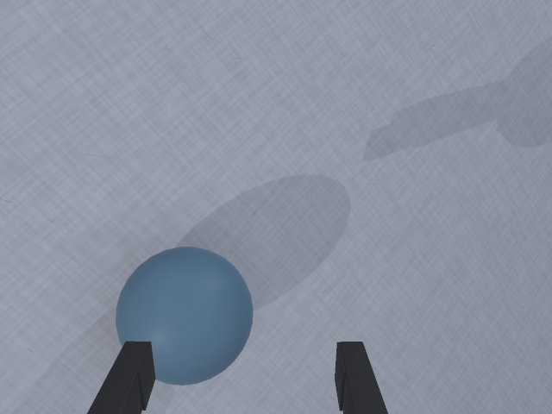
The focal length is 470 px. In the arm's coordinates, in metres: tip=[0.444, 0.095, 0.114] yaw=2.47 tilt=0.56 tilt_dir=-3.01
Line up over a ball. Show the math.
Ball: at (186, 313)
Going straight down, the gripper lands at: (204, 323)
Error right in the picture ~ -0.008 m
Error up in the picture ~ 0.005 m
Picture right, in the arm's axes = (cos(yaw), sin(yaw)) = (cos(2.47), sin(2.47)) = (-0.783, 0.622)
Picture up, in the arm's axes = (-sin(yaw), cos(yaw)) = (-0.622, -0.783)
Move = error right * picture right + error up * picture up = -0.008 * (-0.783, 0.622) + 0.005 * (-0.622, -0.783) = (0.003, -0.009) m
Target = tip + move = (0.444, 0.095) + (0.003, -0.009) = (0.447, 0.086) m
Distance to move = sqrt(0.003**2 + (-0.009)**2) = 0.009 m
Lined up already (within 0.02 m)? 0.009 < 0.02, so yes
